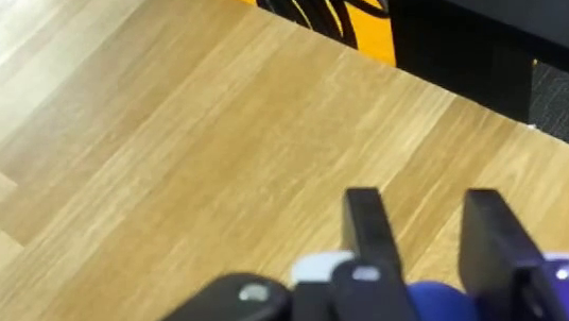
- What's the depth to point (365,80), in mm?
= 327
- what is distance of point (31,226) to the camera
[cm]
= 32.4
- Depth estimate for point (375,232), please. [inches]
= 5.7
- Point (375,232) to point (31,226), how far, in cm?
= 21.8
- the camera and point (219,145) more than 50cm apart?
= no
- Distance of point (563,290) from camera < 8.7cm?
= no
